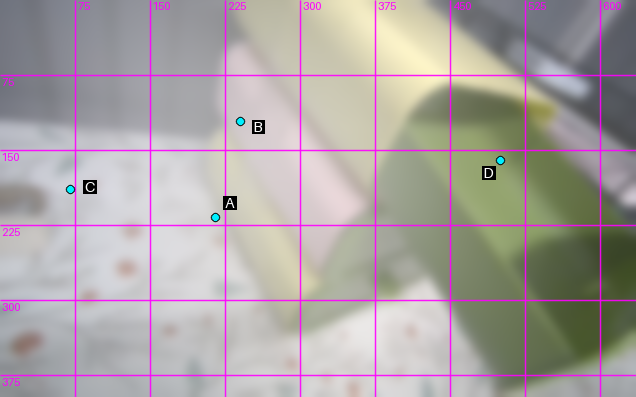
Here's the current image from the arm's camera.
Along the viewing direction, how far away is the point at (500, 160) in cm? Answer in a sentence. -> From the viewpoint of this photo, the point at (500, 160) is 28.8cm away.
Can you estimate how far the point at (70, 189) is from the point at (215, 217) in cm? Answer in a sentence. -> The vector from the point at (215, 217) to the point at (70, 189) has a length of 12.3cm.
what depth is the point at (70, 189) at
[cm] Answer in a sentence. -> The z-distance from the camera to the point at (70, 189) is 32.2cm.
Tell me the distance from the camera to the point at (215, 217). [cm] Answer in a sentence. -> The camera sees the point at (215, 217) at a depth of 35.4cm.
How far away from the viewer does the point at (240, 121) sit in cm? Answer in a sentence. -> The camera is separated from the point at (240, 121) by 28.7cm.
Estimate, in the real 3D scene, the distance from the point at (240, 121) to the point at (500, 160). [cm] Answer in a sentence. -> The segment joining the point at (240, 121) and the point at (500, 160) has a length of 23.1cm.
